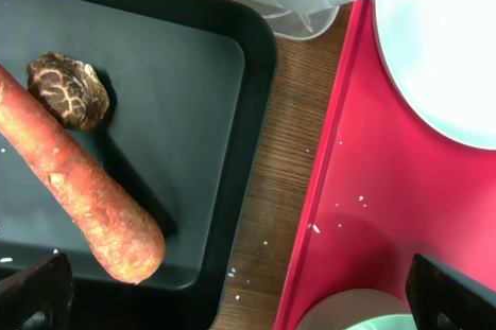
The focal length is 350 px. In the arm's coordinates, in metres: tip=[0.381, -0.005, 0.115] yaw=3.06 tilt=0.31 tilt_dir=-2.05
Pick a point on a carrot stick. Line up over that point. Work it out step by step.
Carrot stick: pixel (120, 229)
Where the gripper would land: (216, 169)
Error right in the picture ~ -0.052 m
Error up in the picture ~ -0.022 m
Picture right, in the arm's axes = (cos(yaw), sin(yaw)) = (cos(3.06), sin(3.06)) = (-0.997, 0.082)
Picture up, in the arm's axes = (-sin(yaw), cos(yaw)) = (-0.082, -0.997)
Move = error right * picture right + error up * picture up = -0.052 * (-0.997, 0.082) + (-0.022) * (-0.082, -0.997) = (0.054, 0.018) m
New position = tip + move = (0.381, -0.005) + (0.054, 0.018) = (0.435, 0.013) m
Distance to move = sqrt(0.054**2 + 0.018**2) = 0.057 m
Lined up before moving (within 0.02 m)? 0.057 >= 0.02, so no
